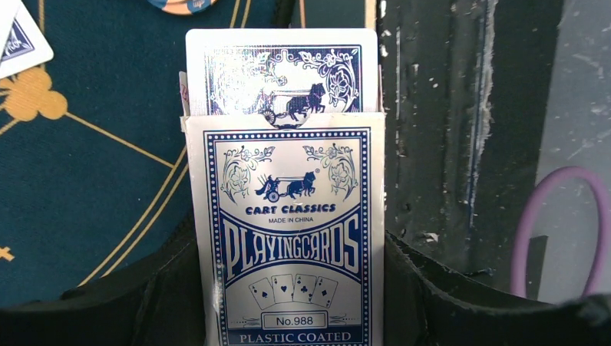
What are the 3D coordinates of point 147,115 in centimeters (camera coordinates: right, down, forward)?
(-7.3, -2.7, 15.4)

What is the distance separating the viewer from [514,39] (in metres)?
0.183

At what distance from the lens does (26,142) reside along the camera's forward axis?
14.6cm

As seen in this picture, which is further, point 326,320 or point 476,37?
point 476,37

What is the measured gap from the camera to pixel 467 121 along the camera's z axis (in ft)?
0.633

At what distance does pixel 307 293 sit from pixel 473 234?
6.41 inches

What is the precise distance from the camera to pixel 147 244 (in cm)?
17.1

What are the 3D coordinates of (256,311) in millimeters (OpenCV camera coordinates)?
(-15, 43, 101)

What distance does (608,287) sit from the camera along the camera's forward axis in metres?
0.265

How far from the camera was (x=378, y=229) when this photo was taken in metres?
0.100

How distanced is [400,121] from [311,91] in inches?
3.93

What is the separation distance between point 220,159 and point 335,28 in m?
0.105

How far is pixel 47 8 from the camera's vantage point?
0.442ft

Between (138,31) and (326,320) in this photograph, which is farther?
(138,31)

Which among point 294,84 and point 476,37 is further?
point 476,37

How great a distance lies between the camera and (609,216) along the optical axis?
24.0 cm

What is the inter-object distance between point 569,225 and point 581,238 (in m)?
0.020

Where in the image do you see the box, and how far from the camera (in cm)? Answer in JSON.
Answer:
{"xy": [289, 219], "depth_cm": 9.8}
